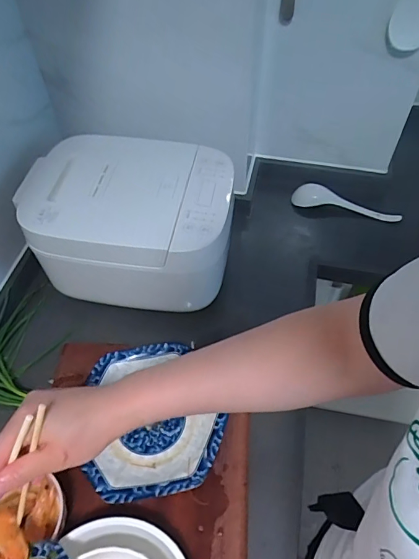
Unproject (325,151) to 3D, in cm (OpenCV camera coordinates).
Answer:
(26.1, -28.7, 93.5)

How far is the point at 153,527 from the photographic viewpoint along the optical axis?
462 millimetres

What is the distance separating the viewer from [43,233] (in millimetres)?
590

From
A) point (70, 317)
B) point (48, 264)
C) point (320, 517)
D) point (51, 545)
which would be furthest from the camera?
point (320, 517)

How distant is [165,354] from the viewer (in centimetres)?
62.7

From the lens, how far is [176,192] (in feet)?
2.077

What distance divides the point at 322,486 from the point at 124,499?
1.040 metres

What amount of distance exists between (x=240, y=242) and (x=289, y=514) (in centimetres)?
51.3

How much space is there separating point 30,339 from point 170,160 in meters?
0.419

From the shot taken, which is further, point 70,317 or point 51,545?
point 70,317

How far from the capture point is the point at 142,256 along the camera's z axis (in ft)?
1.914

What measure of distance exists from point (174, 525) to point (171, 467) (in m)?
0.067

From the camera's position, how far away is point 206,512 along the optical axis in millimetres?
515

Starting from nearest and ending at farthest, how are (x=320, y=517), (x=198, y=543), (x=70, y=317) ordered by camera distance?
(x=198, y=543), (x=70, y=317), (x=320, y=517)

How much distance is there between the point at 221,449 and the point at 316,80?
72.8 cm

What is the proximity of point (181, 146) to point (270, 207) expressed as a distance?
0.968 feet

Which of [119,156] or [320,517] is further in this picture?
[320,517]

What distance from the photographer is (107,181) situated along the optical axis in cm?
65.3

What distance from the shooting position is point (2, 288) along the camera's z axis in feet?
2.254

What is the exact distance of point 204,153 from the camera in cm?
67.8

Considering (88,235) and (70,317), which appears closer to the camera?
(88,235)

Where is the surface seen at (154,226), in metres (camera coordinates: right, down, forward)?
(-0.078, -0.075, 0.596)

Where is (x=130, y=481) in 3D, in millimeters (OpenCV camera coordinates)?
(-101, 257, 525)
